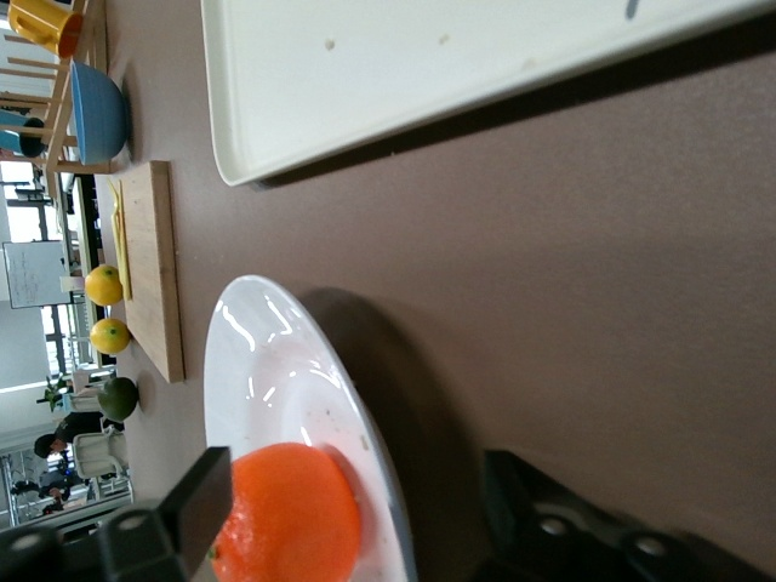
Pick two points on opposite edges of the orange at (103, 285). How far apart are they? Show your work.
Physical size: about 7.2 cm
Opposite edges: (103, 264), (103, 306)
Apparent size = 306 - 264 = 42 px
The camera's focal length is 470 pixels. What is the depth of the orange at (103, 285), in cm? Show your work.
Depth = focal length * physical size / apparent size = 470 * 7.2 / 42 = 80.6 cm
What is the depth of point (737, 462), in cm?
9.1
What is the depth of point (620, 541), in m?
0.10
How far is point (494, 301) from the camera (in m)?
0.14
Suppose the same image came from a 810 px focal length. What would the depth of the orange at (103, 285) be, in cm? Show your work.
Depth = focal length * physical size / apparent size = 810 * 7.2 / 42 = 138.9 cm
